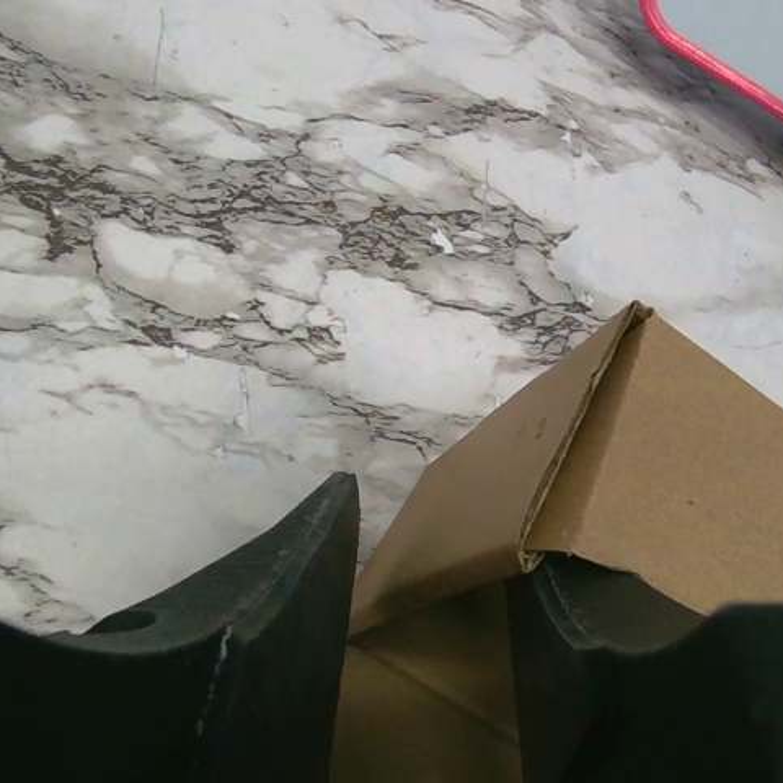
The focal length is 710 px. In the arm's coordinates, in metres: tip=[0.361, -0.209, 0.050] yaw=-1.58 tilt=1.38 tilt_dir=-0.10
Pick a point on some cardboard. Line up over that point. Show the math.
Cardboard: at (640, 468)
Where the gripper would land: (404, 508)
Error right in the picture ≈ 0.018 m
Error up in the picture ≈ -0.010 m, after correcting for the viewing angle (in raw pixels, the point is above the landing spot)
Picture right, in the arm's axes = (cos(yaw), sin(yaw)) = (cos(-1.58), sin(-1.58)) = (-0.009, -1.000)
Picture up, in the arm's axes = (-sin(yaw), cos(yaw)) = (1.000, -0.009)
Move = error right * picture right + error up * picture up = 0.018 * (-0.009, -1.000) + (-0.010) * (1.000, -0.009) = (-0.010, -0.018) m
Target = tip + move = (0.361, -0.209) + (-0.010, -0.018) = (0.351, -0.227) m
Distance to move = sqrt((-0.010)^2 + (-0.018)^2) = 0.021 m
Already lined up (within 0.02 m)? 0.021 >= 0.02, so no
